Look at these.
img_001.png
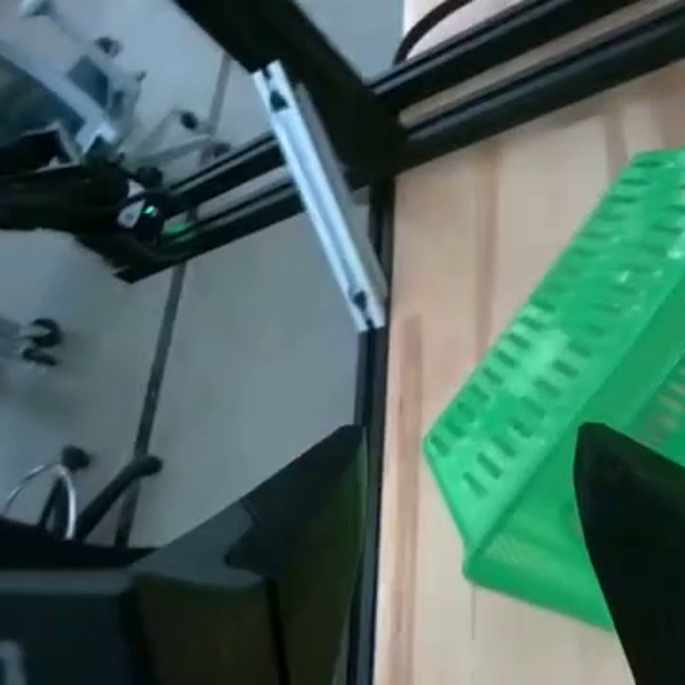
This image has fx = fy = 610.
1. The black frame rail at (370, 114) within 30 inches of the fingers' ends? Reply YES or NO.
YES.
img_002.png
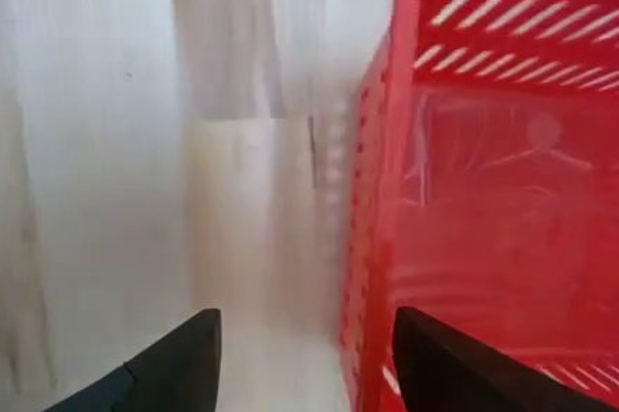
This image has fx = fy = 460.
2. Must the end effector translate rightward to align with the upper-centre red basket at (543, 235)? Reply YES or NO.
YES.
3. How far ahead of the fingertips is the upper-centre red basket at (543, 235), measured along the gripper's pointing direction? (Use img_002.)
That'd be 2.2 inches.
